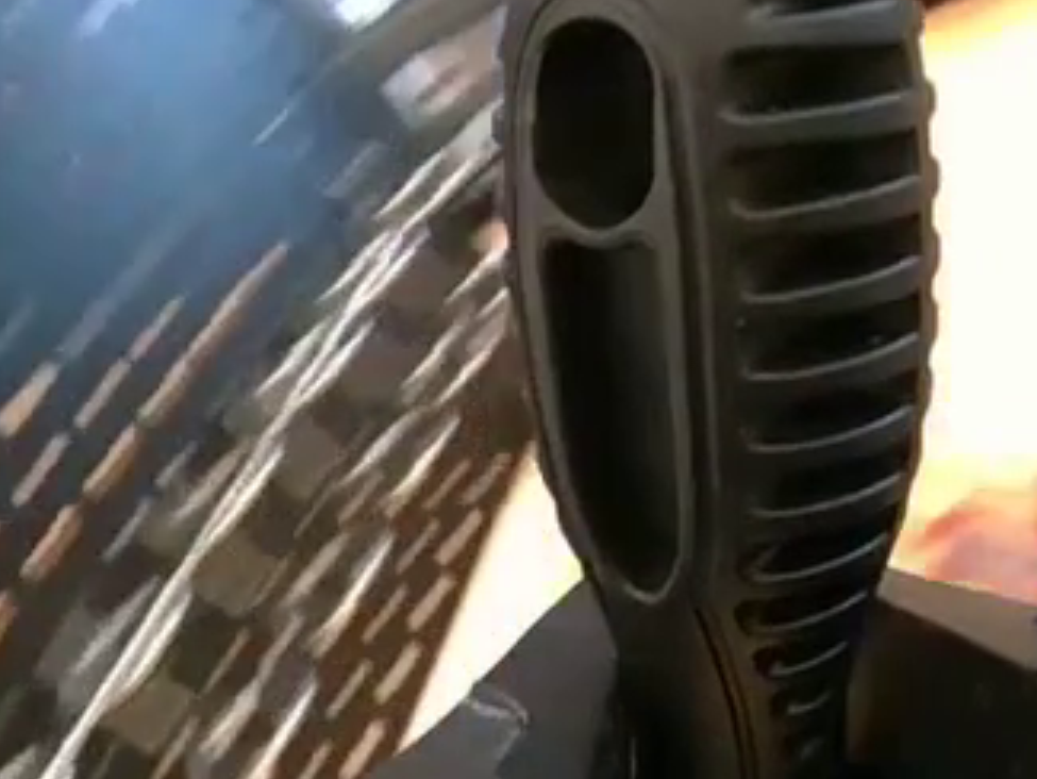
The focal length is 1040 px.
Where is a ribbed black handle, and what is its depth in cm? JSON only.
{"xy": [719, 173], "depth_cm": 6.1}
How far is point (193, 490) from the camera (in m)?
0.27
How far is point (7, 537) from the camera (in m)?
0.23
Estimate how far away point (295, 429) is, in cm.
29.0
